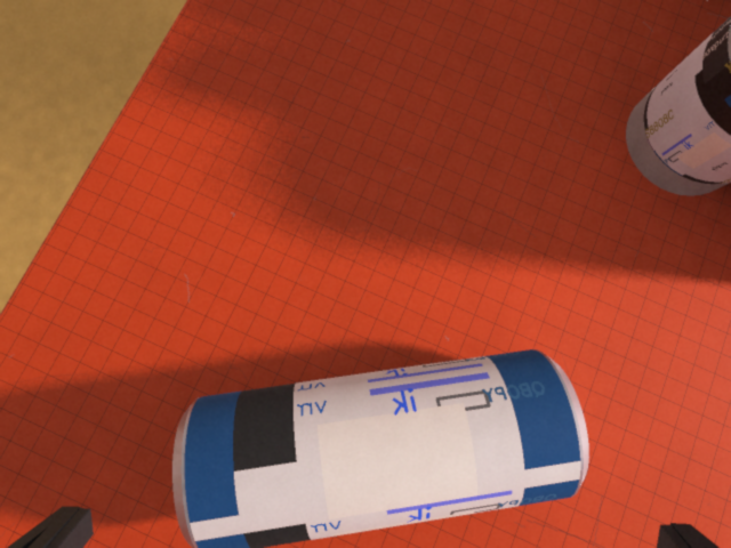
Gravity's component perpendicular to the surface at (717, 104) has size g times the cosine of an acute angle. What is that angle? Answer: ~90°.
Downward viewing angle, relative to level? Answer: ~79°.
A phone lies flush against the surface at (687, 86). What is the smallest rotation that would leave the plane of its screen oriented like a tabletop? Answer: ~90°.
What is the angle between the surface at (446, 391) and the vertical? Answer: ~50°.
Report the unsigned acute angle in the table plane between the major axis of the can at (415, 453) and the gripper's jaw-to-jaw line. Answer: ~9°.
